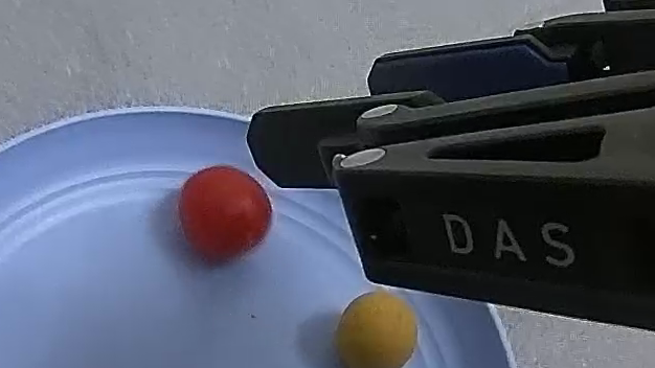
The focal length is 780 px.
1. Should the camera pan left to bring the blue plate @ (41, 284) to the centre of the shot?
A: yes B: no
A: yes
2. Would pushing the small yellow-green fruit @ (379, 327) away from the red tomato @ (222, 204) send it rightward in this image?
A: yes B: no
A: yes
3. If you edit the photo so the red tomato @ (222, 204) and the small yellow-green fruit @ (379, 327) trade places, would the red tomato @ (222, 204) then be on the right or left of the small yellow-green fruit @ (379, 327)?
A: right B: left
A: right
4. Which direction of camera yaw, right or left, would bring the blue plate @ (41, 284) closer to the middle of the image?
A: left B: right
A: left
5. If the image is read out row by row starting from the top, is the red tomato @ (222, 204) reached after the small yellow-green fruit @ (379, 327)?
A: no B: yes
A: no
